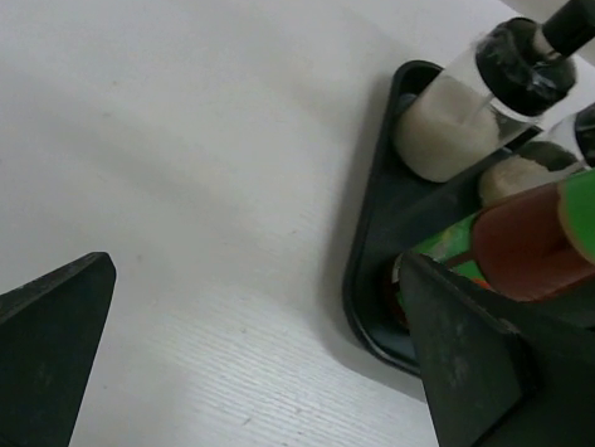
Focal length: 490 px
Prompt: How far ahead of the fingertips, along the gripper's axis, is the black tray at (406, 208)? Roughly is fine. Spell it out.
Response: Five inches.

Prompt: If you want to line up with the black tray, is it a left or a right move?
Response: Right.

